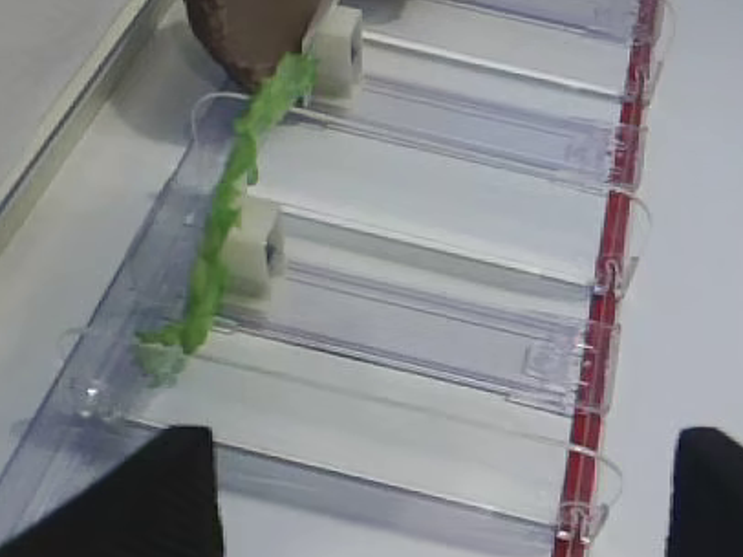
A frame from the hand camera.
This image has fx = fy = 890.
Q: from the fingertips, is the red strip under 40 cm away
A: Yes
